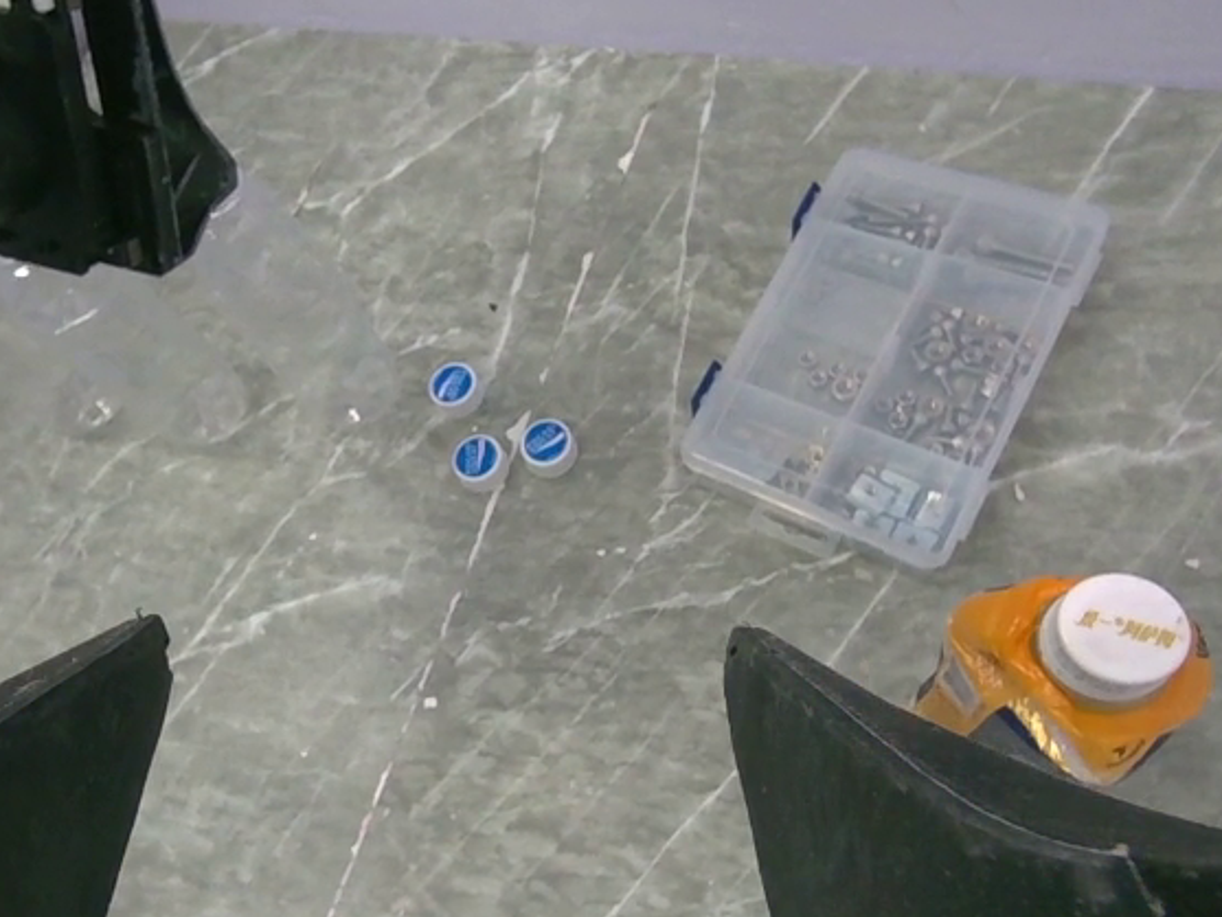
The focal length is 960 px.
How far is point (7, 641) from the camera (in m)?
0.610
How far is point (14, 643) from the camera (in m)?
0.609
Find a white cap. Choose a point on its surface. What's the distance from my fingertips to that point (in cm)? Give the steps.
Where the fingertips would meet: pixel (441, 642), depth ≈ 14.9 cm
White cap: pixel (1115, 635), depth ≈ 23.9 cm
Forward = object depth - fingertip depth = 23.9 - 14.9 = 9.0 cm
Right of the fingertips ≈ 16.7 cm
Down from the fingertips ≈ 1.0 cm
Straight-line distance = sqrt(forward^2 + right^2 + down^2) = sqrt(9.0^2 + 16.7^2 + 1.0^2) = 19.0 cm
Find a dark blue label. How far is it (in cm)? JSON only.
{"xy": [547, 437], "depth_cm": 53.6}
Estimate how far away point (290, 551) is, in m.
0.573
